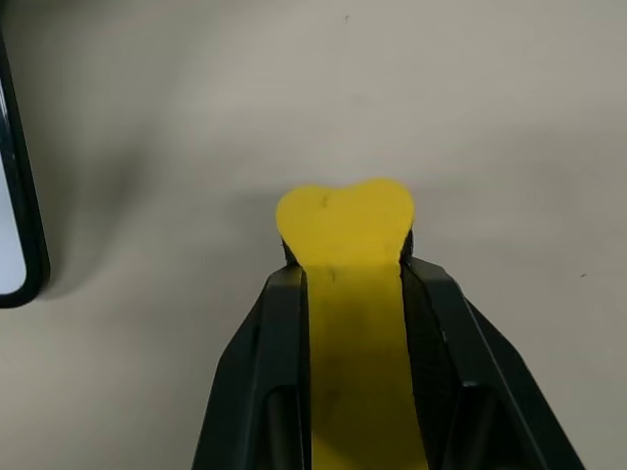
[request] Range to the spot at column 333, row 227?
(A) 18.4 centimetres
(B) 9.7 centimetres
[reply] B
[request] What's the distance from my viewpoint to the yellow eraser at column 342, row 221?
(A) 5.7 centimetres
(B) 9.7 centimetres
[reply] B
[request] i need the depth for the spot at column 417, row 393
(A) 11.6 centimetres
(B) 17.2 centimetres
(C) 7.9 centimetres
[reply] C
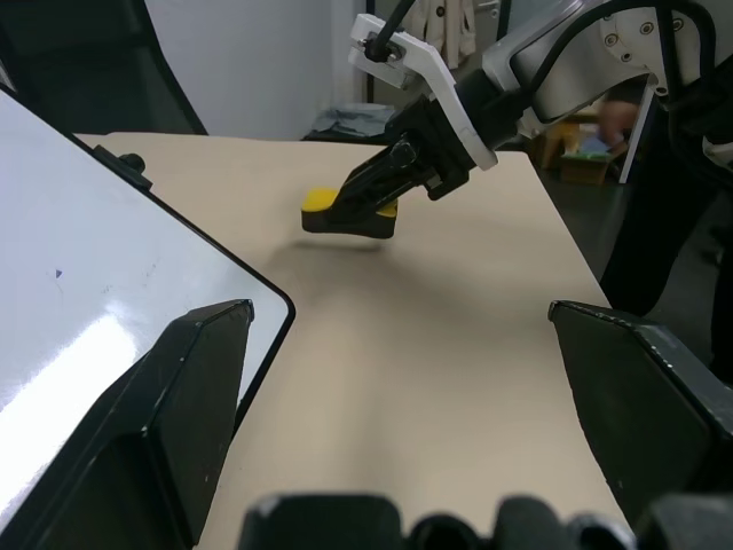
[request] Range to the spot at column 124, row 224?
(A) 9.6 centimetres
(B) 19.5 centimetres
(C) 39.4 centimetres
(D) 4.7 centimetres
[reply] B
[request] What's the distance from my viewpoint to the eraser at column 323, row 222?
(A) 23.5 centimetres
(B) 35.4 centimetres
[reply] B
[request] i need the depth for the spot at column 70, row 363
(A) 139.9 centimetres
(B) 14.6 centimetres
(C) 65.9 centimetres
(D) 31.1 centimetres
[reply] B
